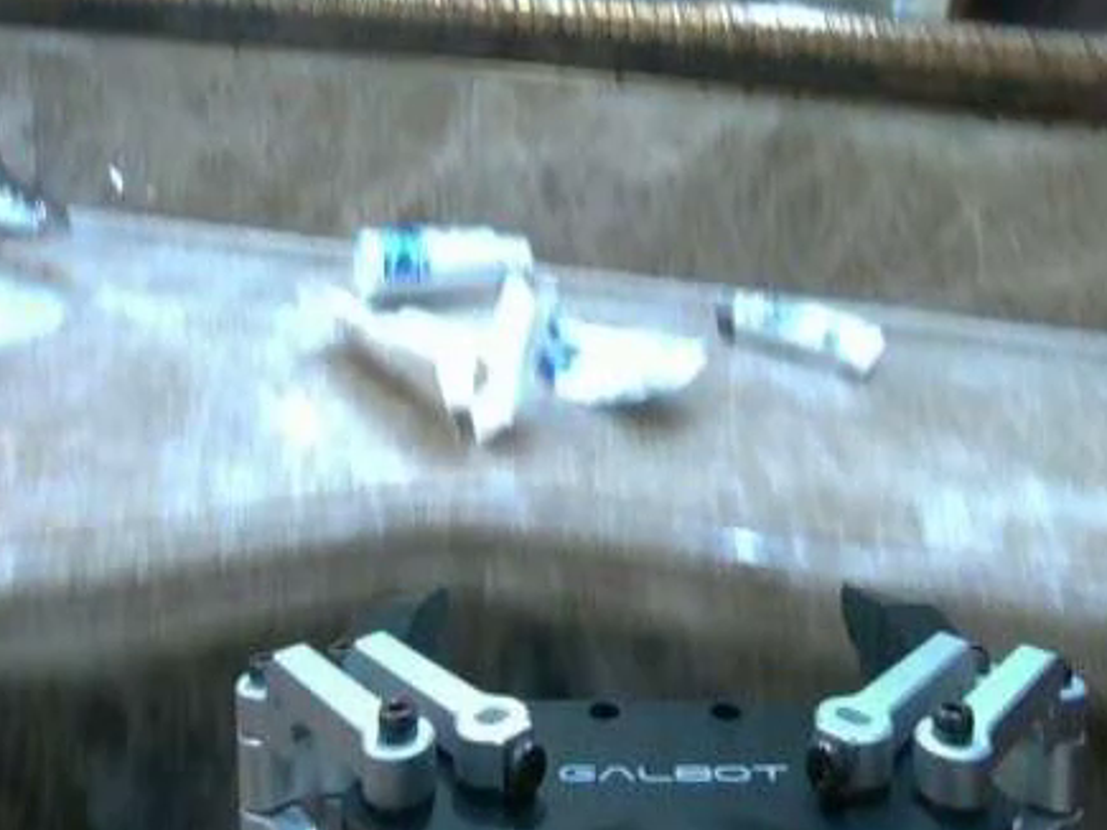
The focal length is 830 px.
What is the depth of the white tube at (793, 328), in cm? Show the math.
True size ≈ 11.3 cm
Opposite edges: (719, 306), (880, 354)
Size in the image = √((880 − 719)² + (354 − 306)²) = 168 px
Distance = focal length × true size ÷ size in the image = 830 × 11.3 ÷ 168 = 55.8 cm
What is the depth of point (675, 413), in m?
0.464
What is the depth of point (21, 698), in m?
0.303
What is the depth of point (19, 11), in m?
0.761
